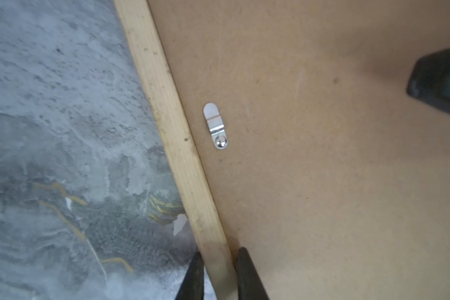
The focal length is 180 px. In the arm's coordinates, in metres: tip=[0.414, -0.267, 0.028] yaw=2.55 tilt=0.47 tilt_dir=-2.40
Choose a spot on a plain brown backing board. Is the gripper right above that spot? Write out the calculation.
Plain brown backing board: at (344, 174)
Spot straight below the gripper: (218, 261)
Offset right in the picture ≈ 0.075 m
Offset up in the picture ≈ 0.041 m
Picture right, in the arm's axes = (cos(yaw), sin(yaw)) = (cos(2.55), sin(2.55)) = (-0.830, 0.558)
Picture up, in the arm's axes = (-sin(yaw), cos(yaw)) = (-0.558, -0.830)
Move = offset right · picture right + offset up · picture up = 0.075 · (-0.830, 0.558) + 0.041 · (-0.558, -0.830) = (-0.085, 0.008) m
Goal = tip + move = (0.414, -0.267) + (-0.085, 0.008) = (0.329, -0.259) m
Length of the move = √((-0.085)² + 0.008²) = 0.085 m
Lined up (within 0.02 m)? 0.085 ≥ 0.02, so no
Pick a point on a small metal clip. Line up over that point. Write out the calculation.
Small metal clip: at (212, 115)
Spot straight below the gripper: (218, 261)
Offset right in the picture ≈ -0.002 m
Offset up in the picture ≈ 0.072 m
Picture right, in the arm's axes = (cos(yaw), sin(yaw)) = (cos(2.55), sin(2.55)) = (-0.830, 0.558)
Picture up, in the arm's axes = (-sin(yaw), cos(yaw)) = (-0.558, -0.830)
Move = offset right · picture right + offset up · picture up = -0.002 · (-0.830, 0.558) + 0.072 · (-0.558, -0.830) = (-0.039, -0.061) m
Goal = tip + move = (0.414, -0.267) + (-0.039, -0.061) = (0.375, -0.328) m
Length of the move = √((-0.039)² + (-0.061)²) = 0.072 m
Lined up already (within 0.02 m)? 0.072 ≥ 0.02, so no
